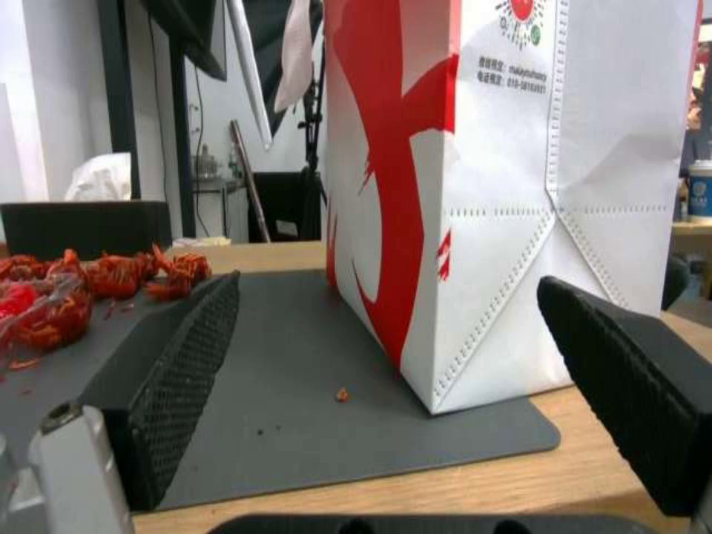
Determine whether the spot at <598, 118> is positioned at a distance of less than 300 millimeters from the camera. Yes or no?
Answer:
yes
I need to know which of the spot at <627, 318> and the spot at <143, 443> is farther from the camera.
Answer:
the spot at <627, 318>
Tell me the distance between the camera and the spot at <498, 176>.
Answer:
207 millimeters
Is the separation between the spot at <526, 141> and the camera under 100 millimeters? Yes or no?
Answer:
no
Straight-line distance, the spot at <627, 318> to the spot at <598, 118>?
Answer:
176 millimeters
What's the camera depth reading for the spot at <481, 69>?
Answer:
194 millimeters
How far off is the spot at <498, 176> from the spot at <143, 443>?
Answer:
196 millimeters
